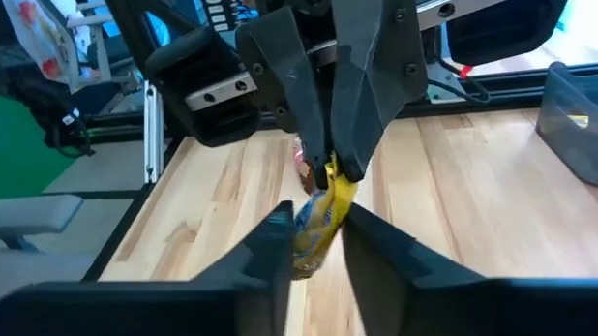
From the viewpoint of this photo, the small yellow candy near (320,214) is 4 inches away.
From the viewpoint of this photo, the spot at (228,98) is 7 inches away.
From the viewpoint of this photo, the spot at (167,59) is 6 inches away.
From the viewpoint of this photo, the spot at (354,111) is 4 inches away.
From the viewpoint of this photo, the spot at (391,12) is 5 inches away.
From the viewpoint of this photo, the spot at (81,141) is 22 inches away.
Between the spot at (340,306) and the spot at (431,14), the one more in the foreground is the spot at (431,14).
